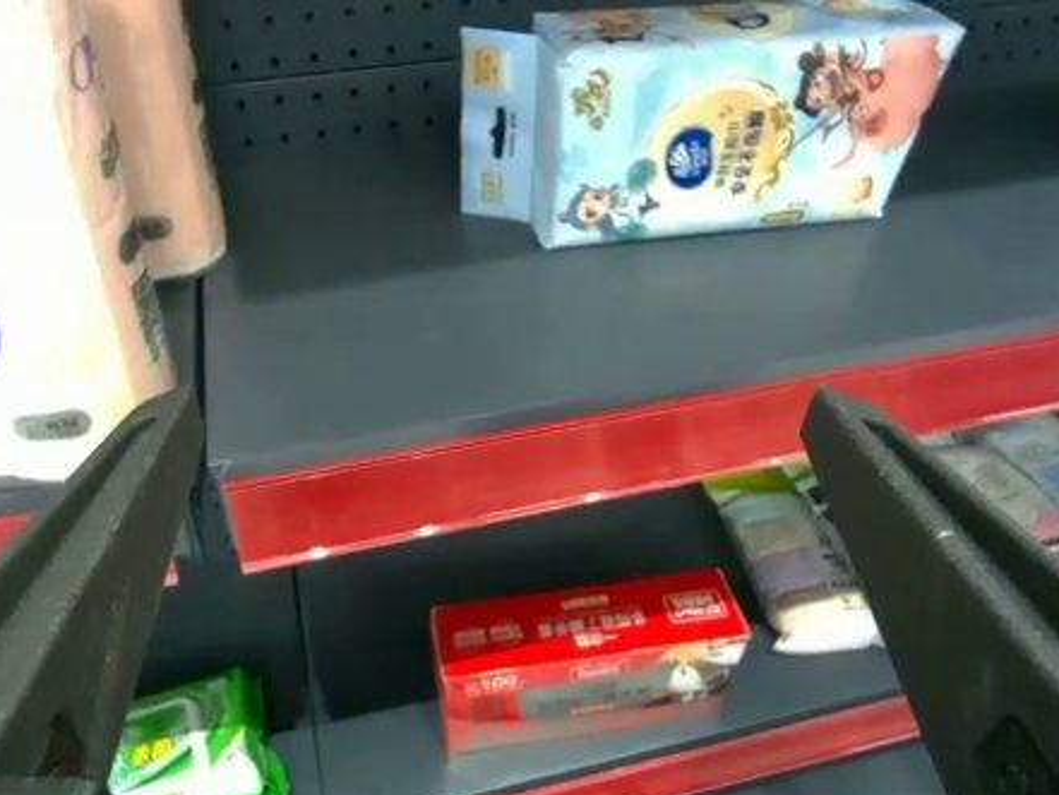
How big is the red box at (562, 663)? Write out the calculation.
Actual size: about 23.6 cm
Opposite edges: (438, 681), (747, 637)
Size in the image = sqrt((747 - 438)^2 + (681 - 637)^2) = 312 px
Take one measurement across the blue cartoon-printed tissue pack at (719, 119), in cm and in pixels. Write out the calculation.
Actual size: about 24.6 cm
Opposite edges: (462, 135), (925, 107)
Size in the image = sqrt((925 - 462)^2 + (135 - 107)^2) = 464 px
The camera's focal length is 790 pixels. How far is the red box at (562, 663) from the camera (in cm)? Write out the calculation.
Depth = focal length * actual size / size in the image = 790 * 23.6 / 312 = 59.8 cm
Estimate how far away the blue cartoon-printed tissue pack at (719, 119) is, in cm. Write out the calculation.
Depth = focal length * actual size / size in the image = 790 * 24.6 / 464 = 41.9 cm
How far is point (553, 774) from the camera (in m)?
0.647
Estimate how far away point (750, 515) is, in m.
0.799
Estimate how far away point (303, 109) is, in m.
0.533
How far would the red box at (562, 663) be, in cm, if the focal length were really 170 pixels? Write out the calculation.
Depth = focal length * actual size / size in the image = 170 * 23.6 / 312 = 12.9 cm
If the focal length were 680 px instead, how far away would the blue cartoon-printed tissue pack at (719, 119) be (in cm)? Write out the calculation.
Depth = focal length * actual size / size in the image = 680 * 24.6 / 464 = 36.1 cm
